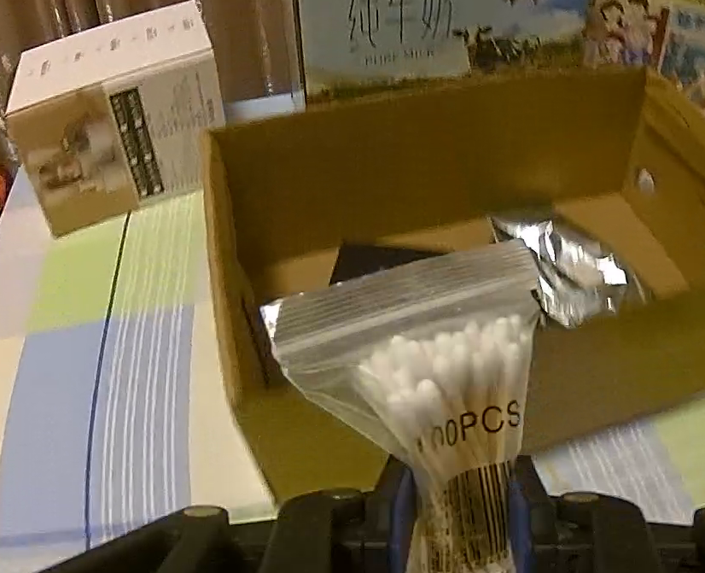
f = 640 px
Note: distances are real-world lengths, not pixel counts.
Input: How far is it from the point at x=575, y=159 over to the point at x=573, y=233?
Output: Measured point to point, the point at x=575, y=159 and the point at x=573, y=233 are 3.3 inches apart.
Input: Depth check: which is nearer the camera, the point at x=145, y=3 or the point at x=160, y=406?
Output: The point at x=145, y=3 and the point at x=160, y=406 differ in depth, and the closer of them is the point at x=160, y=406.
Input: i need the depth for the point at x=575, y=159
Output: Looking through the camera, the point at x=575, y=159 is about 18.7 inches away.
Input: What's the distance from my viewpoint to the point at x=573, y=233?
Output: Measured from the camera, the point at x=573, y=233 is 16.7 inches away.
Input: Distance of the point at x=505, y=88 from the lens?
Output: Looking through the camera, the point at x=505, y=88 is about 16.4 inches away.
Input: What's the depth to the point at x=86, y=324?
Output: The point at x=86, y=324 sits 18.1 inches from the camera.
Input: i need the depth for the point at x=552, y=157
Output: The point at x=552, y=157 has a depth from the camera of 18.4 inches.
